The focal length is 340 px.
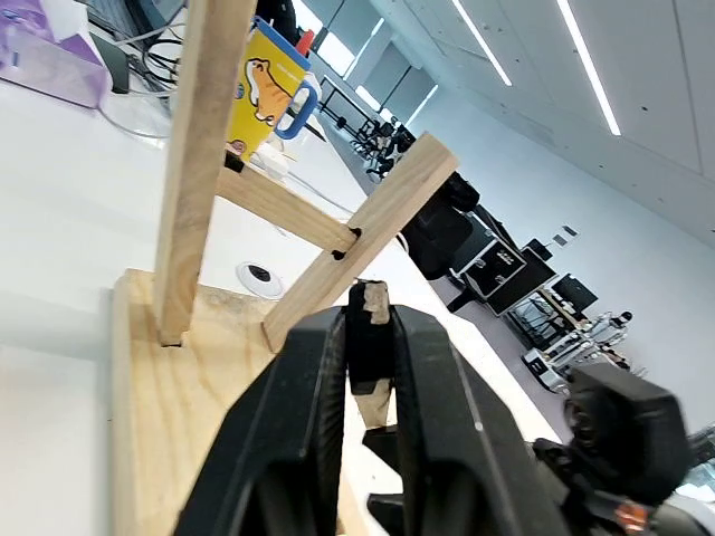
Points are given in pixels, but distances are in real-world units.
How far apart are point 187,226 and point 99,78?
0.37 meters

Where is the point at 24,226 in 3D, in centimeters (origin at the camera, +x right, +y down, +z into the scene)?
(-24.6, -4.8, 24.2)

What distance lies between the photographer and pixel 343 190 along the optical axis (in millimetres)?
1006

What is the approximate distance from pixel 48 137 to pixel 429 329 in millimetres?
438

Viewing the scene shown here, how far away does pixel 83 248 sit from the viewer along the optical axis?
10.34 inches

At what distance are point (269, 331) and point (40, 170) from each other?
242mm

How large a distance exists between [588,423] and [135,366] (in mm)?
244

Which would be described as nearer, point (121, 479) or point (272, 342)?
point (121, 479)

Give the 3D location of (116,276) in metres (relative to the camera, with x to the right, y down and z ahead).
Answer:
(-0.193, -0.013, 0.264)

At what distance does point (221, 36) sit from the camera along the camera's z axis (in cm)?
14.1

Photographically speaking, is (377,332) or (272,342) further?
(272,342)

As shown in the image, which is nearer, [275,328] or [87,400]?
[87,400]

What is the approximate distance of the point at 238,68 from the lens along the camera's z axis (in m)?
0.15

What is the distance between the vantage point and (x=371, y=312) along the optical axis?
0.09 metres

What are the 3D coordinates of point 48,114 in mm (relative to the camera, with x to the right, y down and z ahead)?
(-334, -188, 353)

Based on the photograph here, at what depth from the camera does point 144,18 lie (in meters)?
0.75

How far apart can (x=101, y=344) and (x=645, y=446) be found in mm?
300

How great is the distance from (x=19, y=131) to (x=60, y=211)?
11.6 cm

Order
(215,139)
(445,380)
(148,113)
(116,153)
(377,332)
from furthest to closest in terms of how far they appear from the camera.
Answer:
(148,113) > (116,153) > (215,139) > (377,332) > (445,380)

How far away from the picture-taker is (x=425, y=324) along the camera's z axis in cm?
8.0

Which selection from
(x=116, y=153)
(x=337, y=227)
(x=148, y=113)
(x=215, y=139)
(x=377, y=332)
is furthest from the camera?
(x=148, y=113)

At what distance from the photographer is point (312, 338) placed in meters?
0.08

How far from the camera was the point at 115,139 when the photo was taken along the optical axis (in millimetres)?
403
